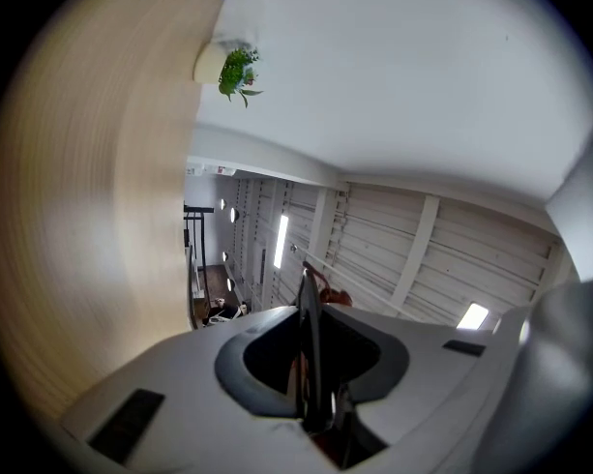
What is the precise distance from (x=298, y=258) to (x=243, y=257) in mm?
2912

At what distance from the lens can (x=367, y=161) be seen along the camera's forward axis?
1226 millimetres

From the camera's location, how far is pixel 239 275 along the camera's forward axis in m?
5.630

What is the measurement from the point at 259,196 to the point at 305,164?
151.99 inches

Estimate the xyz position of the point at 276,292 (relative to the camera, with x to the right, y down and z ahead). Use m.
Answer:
(-0.665, 1.809, 4.564)

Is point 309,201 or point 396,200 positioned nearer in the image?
point 396,200

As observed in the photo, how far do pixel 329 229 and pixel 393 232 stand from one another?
1.138m

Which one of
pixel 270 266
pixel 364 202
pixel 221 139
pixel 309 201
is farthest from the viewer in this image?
pixel 270 266

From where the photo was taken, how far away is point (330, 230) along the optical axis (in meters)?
2.685

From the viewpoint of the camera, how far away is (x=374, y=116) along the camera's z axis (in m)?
0.533

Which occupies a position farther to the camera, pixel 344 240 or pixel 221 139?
pixel 344 240

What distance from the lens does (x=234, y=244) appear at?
5922mm

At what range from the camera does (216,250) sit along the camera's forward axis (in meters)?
5.674

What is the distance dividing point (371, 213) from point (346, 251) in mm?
785

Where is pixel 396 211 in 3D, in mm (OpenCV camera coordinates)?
(1371, -349, 1744)

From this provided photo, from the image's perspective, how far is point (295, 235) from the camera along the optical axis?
11.929 feet

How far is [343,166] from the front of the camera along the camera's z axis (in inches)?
65.46

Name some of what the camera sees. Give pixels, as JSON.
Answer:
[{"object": "calculator", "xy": [309, 350]}]
